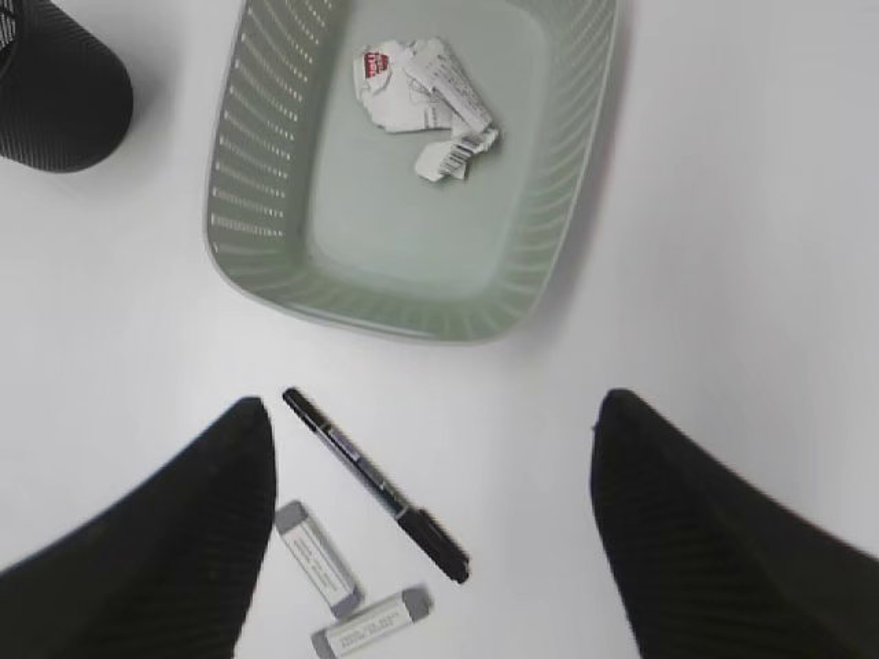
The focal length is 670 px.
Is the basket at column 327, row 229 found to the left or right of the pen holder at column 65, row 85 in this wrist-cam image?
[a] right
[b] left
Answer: [a] right
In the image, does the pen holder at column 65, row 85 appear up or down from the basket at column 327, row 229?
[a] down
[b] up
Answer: [b] up
